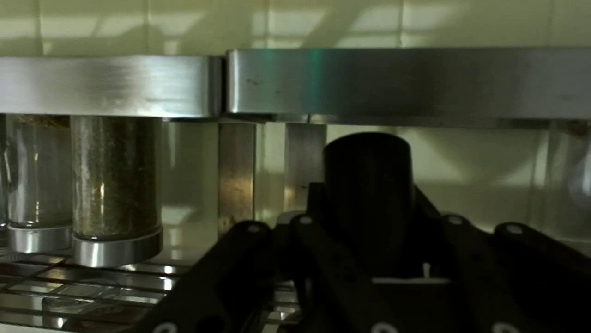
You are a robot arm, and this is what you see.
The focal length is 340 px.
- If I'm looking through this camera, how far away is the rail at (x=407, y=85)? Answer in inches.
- Roughly 5.1in.
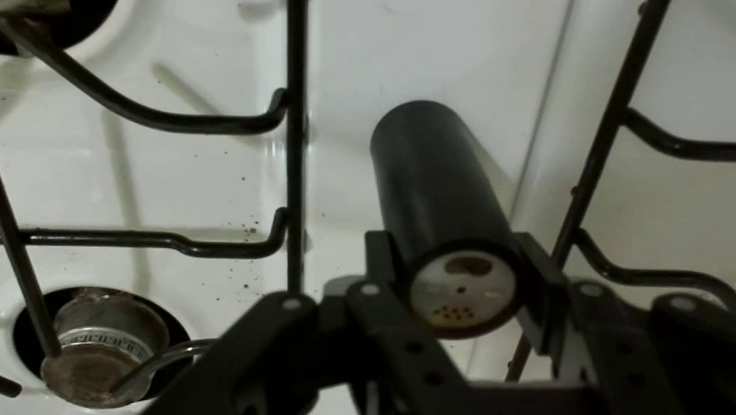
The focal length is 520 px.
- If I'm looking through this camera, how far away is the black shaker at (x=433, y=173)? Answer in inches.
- Roughly 6.9in.
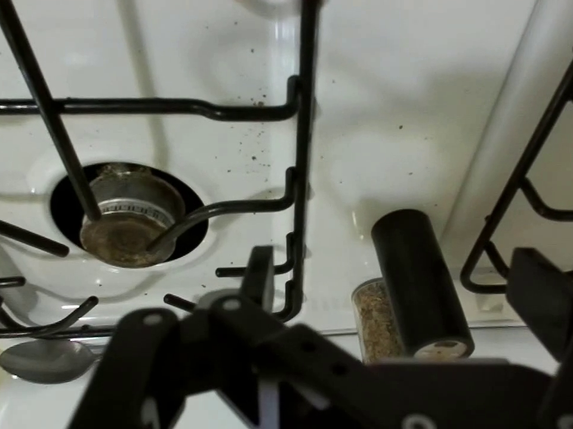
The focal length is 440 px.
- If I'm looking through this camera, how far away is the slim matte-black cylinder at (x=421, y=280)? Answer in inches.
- Roughly 10.0in.
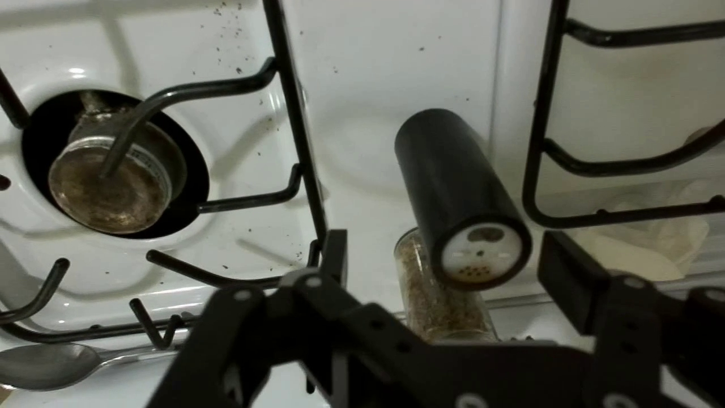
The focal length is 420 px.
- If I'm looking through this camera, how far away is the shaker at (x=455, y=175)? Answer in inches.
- Roughly 6.8in.
